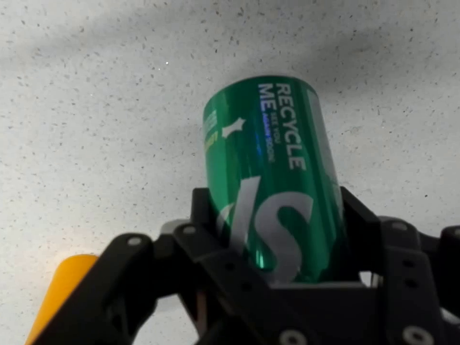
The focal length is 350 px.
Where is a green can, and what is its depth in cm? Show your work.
Location: (271, 175)
Edge pixels: (210, 195), (334, 171)
Span in the image = √((334 - 210)² + (195 - 171)²) = 126 px
Actual span ≈ 5.1 cm
Depth = focal length · actual span / span in the image = 350 · 5.1 / 126 = 14.2 cm
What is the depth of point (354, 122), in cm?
30.6
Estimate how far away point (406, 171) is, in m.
0.345
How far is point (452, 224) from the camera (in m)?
0.400
